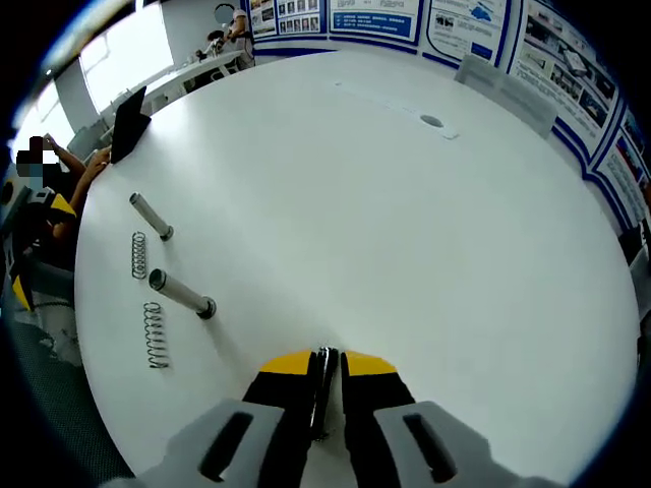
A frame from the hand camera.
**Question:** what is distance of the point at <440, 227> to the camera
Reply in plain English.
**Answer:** Along the camera's viewing axis, the point at <440, 227> is 0.168 m out.

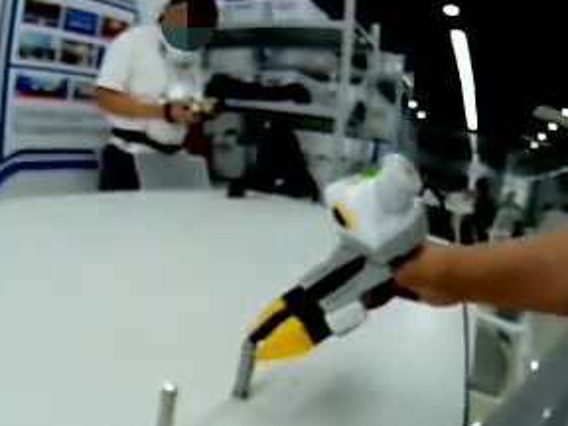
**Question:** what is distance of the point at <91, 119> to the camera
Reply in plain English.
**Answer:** Along the camera's viewing axis, the point at <91, 119> is 2.527 m out.

